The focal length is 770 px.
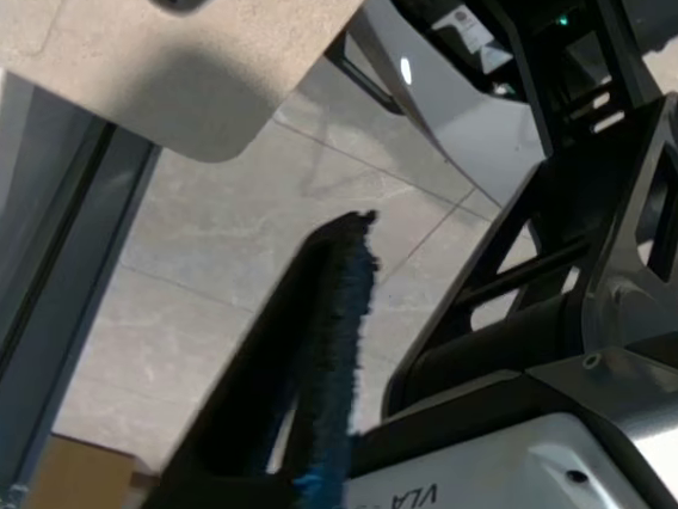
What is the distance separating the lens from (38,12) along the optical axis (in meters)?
0.232

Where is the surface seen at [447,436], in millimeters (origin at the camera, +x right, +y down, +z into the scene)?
(54, 91, 382)

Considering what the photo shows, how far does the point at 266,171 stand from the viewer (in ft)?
5.133

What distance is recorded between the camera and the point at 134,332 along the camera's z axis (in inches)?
84.58

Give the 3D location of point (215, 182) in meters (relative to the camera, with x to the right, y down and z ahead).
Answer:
(-0.243, -0.145, 1.614)

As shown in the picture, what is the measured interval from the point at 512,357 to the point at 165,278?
1.574 metres

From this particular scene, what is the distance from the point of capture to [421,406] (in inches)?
17.38

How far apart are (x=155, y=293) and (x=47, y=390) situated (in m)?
1.220

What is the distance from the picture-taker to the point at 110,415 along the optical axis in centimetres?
258.8

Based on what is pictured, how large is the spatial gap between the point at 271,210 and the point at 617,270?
1235 millimetres

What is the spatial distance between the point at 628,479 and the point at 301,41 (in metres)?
0.233

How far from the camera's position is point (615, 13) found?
772 mm

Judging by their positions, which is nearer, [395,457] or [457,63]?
[395,457]

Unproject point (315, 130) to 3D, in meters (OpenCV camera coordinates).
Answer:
(-0.040, -0.229, 1.456)

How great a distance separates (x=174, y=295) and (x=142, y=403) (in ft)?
2.136

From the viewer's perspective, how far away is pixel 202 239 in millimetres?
1781

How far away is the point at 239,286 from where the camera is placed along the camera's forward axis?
6.176 feet

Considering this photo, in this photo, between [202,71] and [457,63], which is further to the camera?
[457,63]

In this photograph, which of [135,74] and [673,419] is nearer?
[135,74]

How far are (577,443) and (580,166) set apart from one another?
0.441 meters

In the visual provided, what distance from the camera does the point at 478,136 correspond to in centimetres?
106.2

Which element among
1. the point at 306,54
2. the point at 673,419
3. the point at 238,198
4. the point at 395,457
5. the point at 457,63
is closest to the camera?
the point at 306,54

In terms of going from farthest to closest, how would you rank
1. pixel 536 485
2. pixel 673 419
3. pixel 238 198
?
pixel 238 198
pixel 536 485
pixel 673 419
